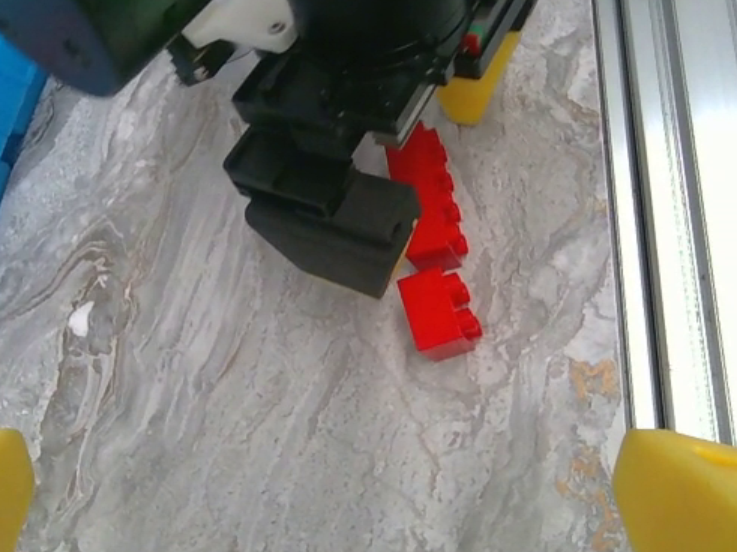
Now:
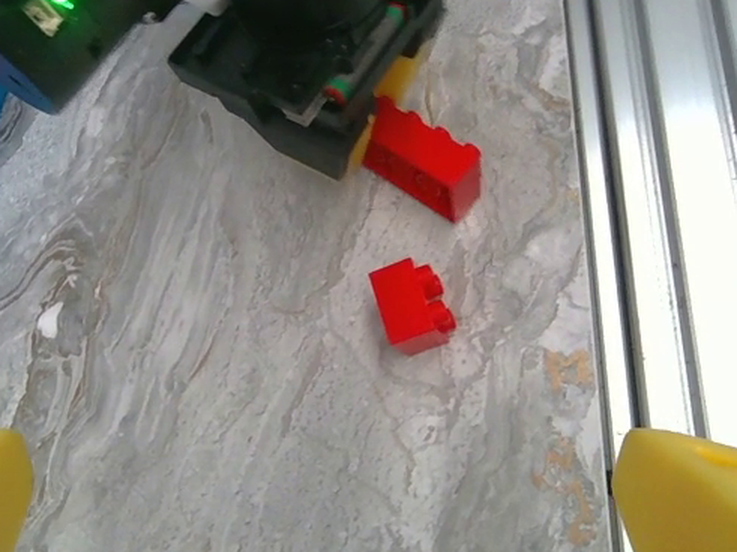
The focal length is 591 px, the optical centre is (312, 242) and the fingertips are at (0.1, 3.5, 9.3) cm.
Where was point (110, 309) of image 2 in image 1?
[139, 310]
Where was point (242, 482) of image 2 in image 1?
[268, 481]
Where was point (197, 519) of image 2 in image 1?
[224, 517]
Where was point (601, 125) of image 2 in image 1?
[629, 133]
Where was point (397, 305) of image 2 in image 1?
[424, 312]
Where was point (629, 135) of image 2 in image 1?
[658, 144]
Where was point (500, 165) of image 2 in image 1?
[528, 175]
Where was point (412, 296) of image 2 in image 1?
[439, 303]
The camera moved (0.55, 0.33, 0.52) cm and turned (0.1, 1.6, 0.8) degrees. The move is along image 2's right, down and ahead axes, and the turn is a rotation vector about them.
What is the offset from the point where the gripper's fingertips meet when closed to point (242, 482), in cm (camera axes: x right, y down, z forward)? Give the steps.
Same point in image 1: (268, 481)
Lens distortion: small
With the camera's turn undone = (268, 481) rotated by (-0.1, -1.6, -0.8) degrees = (255, 483)
Shift in x = 255 - 242 = 13 px
Pixels from centre = 255 - 312 = -57 px
Depth = (focal length * move right - pixels from centre * move ahead) / shift = (591 * 0.55 - (-57) * 0.52) / 13 = (325.05 - (-29.64)) / 13 = 354.69 / 13 = 27.3 cm
Right of the camera = (x - centre x) * depth / focal length = (242 - 312) * 27.3 / 591 = -3.2 cm
Down from the camera = (y - centre y) * depth / focal length = (482 - 242) * 27.3 / 591 = 11.1 cm
From the fingertips = (right, down, depth) - fingertips = (-3.2, 11.1, 27.3) - (0.1, 3.5, 9.3) = (-3.3, 7.6, 18.0) cm
If I closed now, would that point be between the fingertips? no
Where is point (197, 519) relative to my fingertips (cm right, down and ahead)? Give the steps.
Same point in image 1: (224, 517)
Lens distortion: small
With the camera's turn undone = (224, 517) rotated by (-0.1, -1.6, -0.8) degrees = (211, 521)
Shift in x = 211 - 197 = 14 px
Pixels from centre = 211 - 312 = -101 px
Depth = (focal length * move right - pixels from centre * move ahead) / shift = (591 * 0.55 - (-101) * 0.52) / 14 = (325.05 - (-52.52)) / 14 = 377.57 / 14 = 27.0 cm
Right of the camera ≈ -5.3 cm
Down from the camera ≈ 12.8 cm
From the fingertips = (right, down, depth) - fingertips = (-5.3, 12.8, 27.0) - (0.1, 3.5, 9.3) = (-5.4, 9.3, 17.7) cm
If I closed now, would that point be between the fingertips? no
